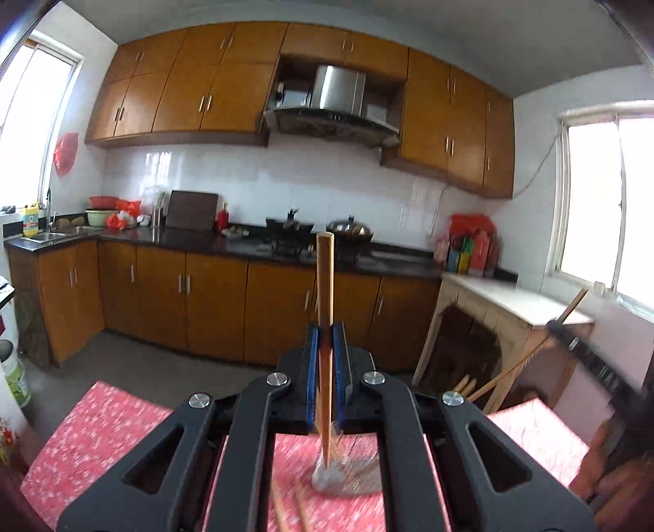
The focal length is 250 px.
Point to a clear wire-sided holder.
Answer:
[348, 474]

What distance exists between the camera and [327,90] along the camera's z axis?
4.521ft

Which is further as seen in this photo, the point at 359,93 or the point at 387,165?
the point at 387,165

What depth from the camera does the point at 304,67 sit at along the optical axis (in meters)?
1.40

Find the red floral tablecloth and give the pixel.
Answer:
(97, 433)

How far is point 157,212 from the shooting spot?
1632 millimetres

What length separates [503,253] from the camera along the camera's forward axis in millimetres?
1752

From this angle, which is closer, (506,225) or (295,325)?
(295,325)

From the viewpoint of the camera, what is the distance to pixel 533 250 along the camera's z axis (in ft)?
4.64

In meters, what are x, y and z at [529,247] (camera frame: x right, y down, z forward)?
(1.546, -0.141, 1.456)

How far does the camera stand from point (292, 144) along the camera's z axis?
1.74 metres

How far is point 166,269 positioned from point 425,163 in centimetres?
177.7

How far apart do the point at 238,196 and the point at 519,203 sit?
2252 mm

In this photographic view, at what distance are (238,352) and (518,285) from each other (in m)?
2.07

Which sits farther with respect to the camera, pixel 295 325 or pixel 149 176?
pixel 149 176

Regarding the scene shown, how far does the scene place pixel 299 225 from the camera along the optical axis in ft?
4.76

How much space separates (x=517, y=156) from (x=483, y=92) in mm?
611

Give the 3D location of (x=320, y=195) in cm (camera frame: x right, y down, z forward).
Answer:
(-4.2, -52.8, 184.6)

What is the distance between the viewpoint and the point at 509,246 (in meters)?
1.68
